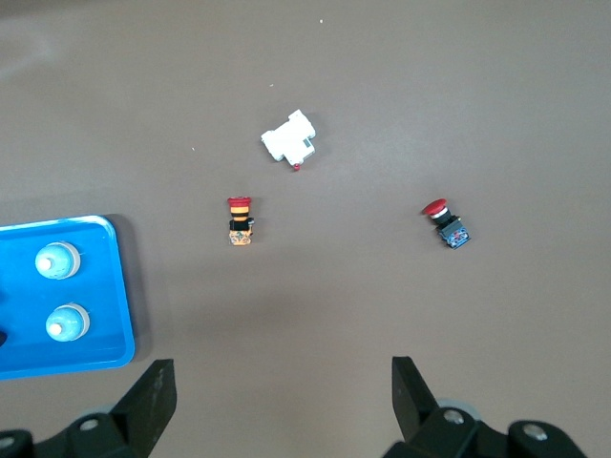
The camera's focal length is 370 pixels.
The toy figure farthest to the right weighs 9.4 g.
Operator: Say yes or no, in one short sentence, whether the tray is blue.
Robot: Yes, the tray is blue.
Operator: Range to the spot at pixel (545, 101)? (Unit: centimeters)
Robot: 58.5
Operator: quick q: the tray at pixel (106, 315) under 100 centimetres from the cam?
Robot: yes
Operator: How far from the spot at pixel (545, 101) is the tray at pixel (106, 315)? (Unit: centimeters)
Robot: 82.0
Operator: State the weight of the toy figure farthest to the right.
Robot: 9.4 g
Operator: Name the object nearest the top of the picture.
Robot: A small white plastic piece
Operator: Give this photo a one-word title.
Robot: Toys
